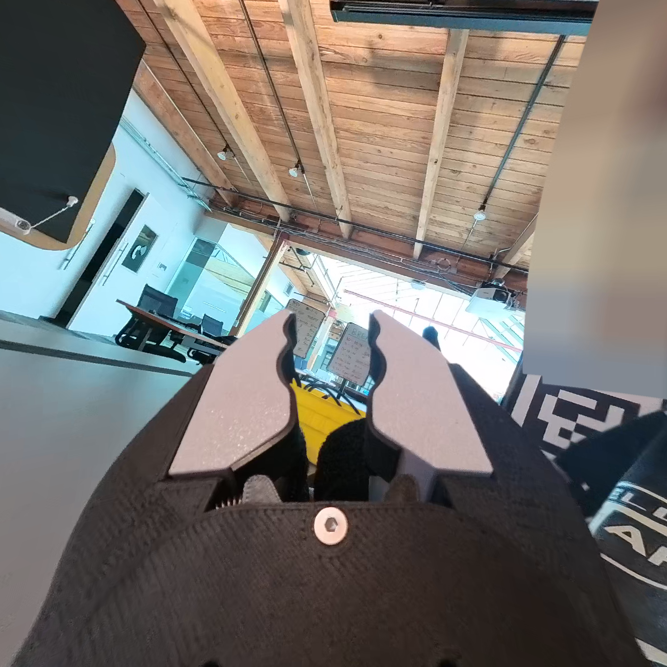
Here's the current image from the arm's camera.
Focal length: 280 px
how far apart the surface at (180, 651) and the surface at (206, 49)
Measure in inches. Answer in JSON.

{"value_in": 164.0}

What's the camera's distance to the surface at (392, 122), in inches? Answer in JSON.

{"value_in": 111.7}

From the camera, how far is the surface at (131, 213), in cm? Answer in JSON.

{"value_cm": 446.0}

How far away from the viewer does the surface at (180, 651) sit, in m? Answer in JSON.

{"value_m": 0.037}

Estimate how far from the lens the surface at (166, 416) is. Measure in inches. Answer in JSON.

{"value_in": 2.9}

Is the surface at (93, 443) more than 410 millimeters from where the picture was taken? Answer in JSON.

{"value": false}

